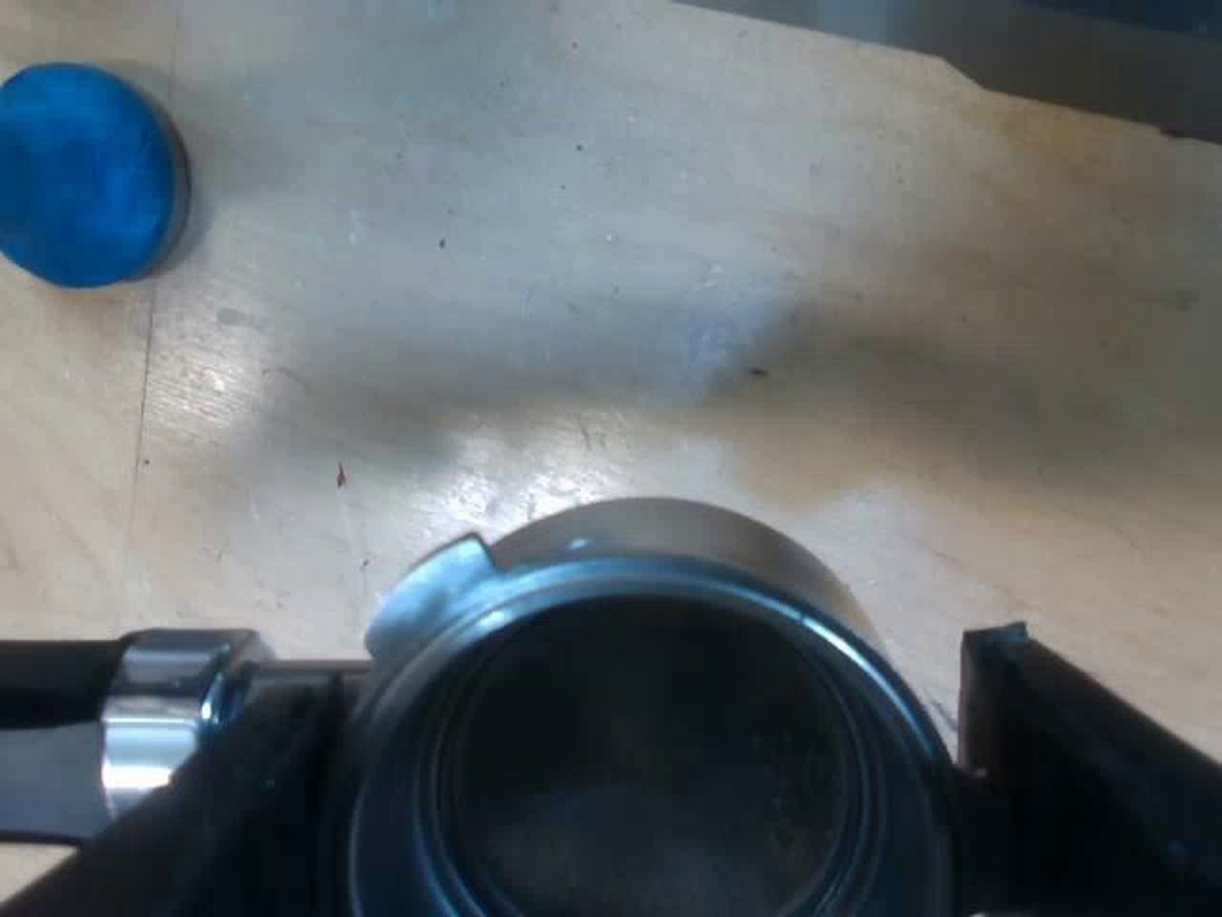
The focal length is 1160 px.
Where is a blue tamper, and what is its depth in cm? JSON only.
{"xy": [86, 172], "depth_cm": 25.2}
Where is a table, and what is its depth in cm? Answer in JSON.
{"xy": [631, 287], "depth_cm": 25.4}
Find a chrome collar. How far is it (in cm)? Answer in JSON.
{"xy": [163, 717], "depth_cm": 12.9}
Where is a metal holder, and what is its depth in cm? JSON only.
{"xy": [640, 574], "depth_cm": 10.0}
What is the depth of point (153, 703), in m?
0.130
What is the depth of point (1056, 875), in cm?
9.5
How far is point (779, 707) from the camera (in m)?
0.127
